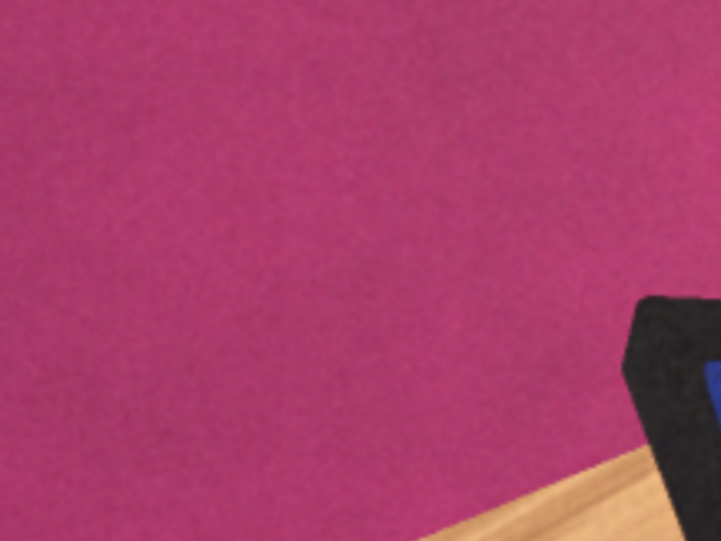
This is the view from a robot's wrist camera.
<question>What's the distance to the surface at x=270, y=512 from the camera position? Reply in plain English.</question>
<answer>12 inches.</answer>
<question>What's the distance to the surface at x=151, y=307 from the camera position? Reply in plain English.</question>
<answer>11 inches.</answer>
<question>What's the distance to the surface at x=78, y=512 from the camera position? Reply in plain English.</question>
<answer>12 inches.</answer>
